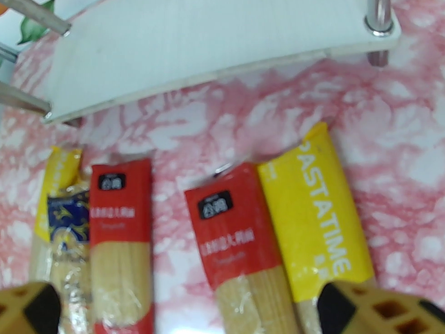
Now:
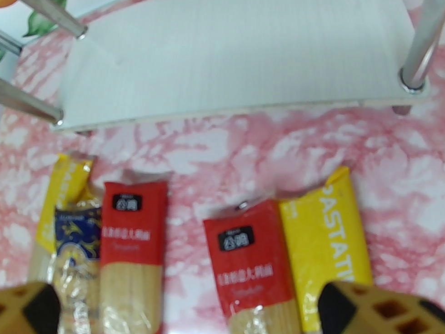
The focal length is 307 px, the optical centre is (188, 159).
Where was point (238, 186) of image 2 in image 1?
[218, 155]
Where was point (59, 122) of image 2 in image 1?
[48, 114]
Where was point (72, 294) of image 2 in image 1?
[65, 278]
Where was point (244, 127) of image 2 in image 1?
[221, 97]
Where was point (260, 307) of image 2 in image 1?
[244, 275]
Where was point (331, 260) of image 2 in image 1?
[316, 221]
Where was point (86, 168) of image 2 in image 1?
[77, 156]
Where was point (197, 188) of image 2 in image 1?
[179, 162]
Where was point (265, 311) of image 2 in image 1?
[250, 279]
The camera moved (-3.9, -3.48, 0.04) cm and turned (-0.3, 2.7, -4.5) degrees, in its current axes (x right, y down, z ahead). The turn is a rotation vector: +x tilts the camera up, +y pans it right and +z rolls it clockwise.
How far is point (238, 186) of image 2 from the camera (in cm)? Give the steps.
In image 1: (218, 155)
Lens distortion: small
Corrected for the turn = (218, 155) rotated by (0.3, -2.7, 4.5) degrees = (204, 155)
Parallax in x = 204 − 238 = -34 px
Pixels from centre = 204 − 188 = 16 px
Depth = (focal length × move right − pixels from centre × move ahead) / parallax = (307 × (-3.9) − 16 × 0.04) / (-34) = (-1197.3 − 0.64) / (-34) = -1197.94 / (-34) = 35.2 cm
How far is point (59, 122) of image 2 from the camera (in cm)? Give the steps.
In image 1: (48, 114)
Lens distortion: too large to triangulate
Depth ≈ 42.1 cm
